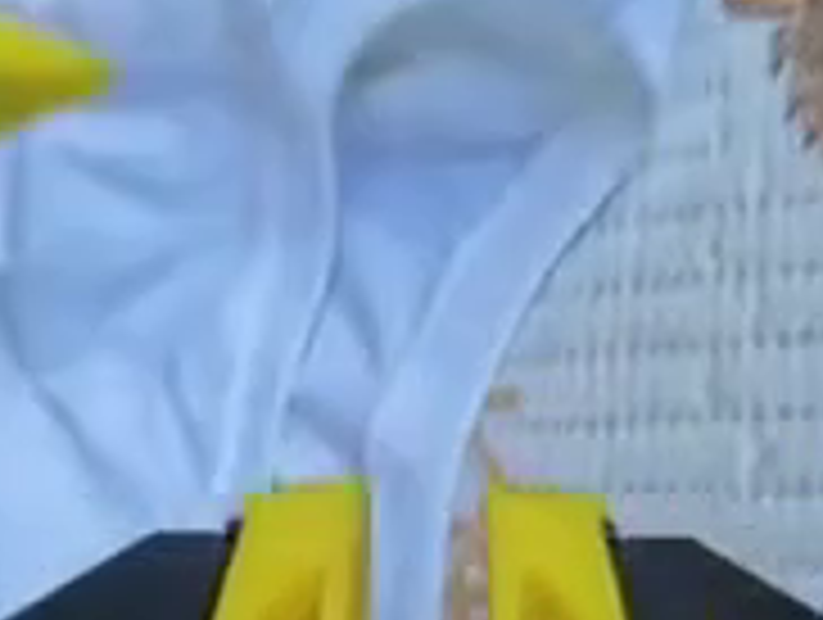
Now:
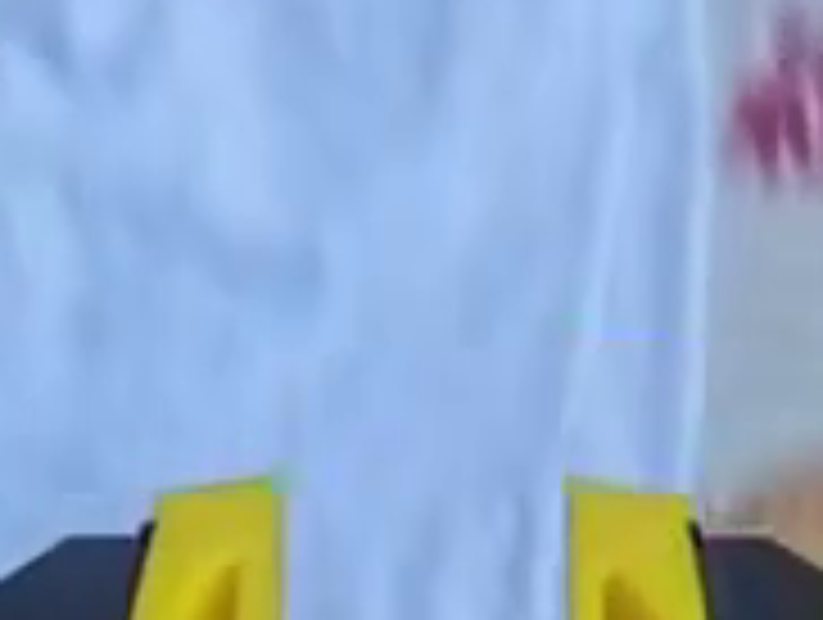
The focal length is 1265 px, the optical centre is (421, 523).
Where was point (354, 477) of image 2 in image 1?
out of view
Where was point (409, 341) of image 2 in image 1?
out of view
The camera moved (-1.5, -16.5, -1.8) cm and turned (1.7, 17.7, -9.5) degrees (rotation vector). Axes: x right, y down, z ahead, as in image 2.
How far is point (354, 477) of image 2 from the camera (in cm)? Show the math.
Same point in image 1: out of view, so can't triangulate
Depth ≈ 28.7 cm
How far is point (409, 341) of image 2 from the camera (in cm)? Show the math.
Same point in image 1: out of view, so can't triangulate
Depth ≈ 28.9 cm
